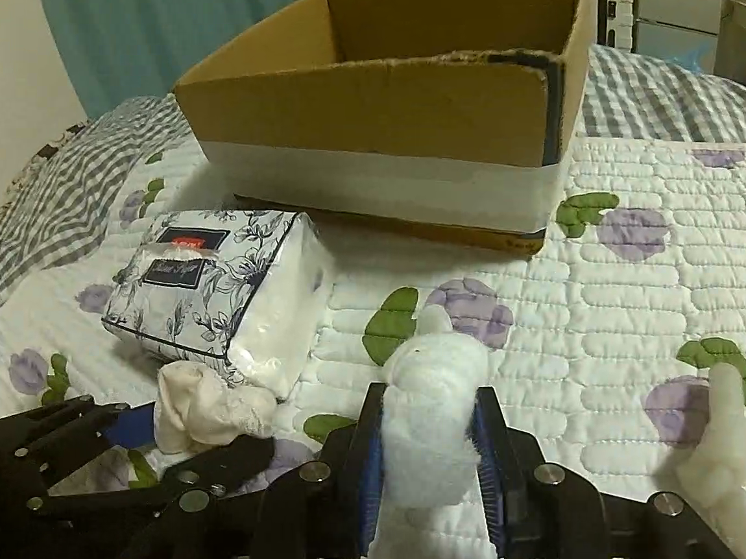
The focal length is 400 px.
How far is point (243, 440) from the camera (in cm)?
13.8
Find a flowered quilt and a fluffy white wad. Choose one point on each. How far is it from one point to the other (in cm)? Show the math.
Flowered quilt: pixel (724, 248), depth ≈ 18.5 cm
Fluffy white wad: pixel (432, 410), depth ≈ 10.2 cm
Offset in the image plane ≈ 17.9 cm
Depth offset = 18.5 − 10.2 = 8.3 cm
Distance = √(offset in the image plane² + depth offset²) = √(17.9² + 8.3²) = 19.7 cm
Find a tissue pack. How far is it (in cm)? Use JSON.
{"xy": [218, 286], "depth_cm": 15.4}
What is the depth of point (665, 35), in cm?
114.9
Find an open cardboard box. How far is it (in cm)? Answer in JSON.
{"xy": [380, 118], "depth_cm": 15.3}
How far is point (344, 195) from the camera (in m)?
0.200
